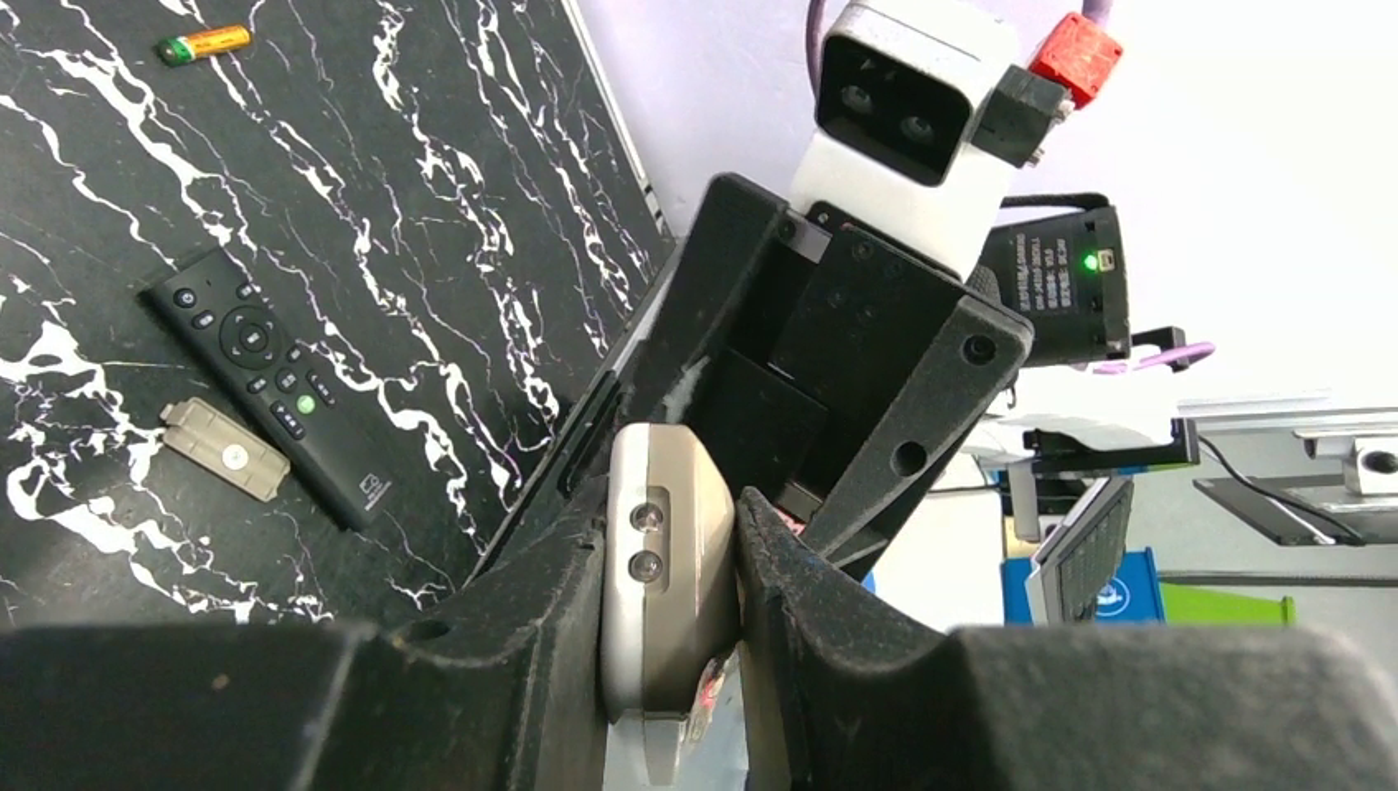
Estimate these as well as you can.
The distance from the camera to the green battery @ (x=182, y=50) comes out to 12.5 inches.
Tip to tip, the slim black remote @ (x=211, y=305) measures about 5.8 inches.
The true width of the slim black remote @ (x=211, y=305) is 1.6 inches.
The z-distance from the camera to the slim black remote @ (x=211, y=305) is 12.3 inches.
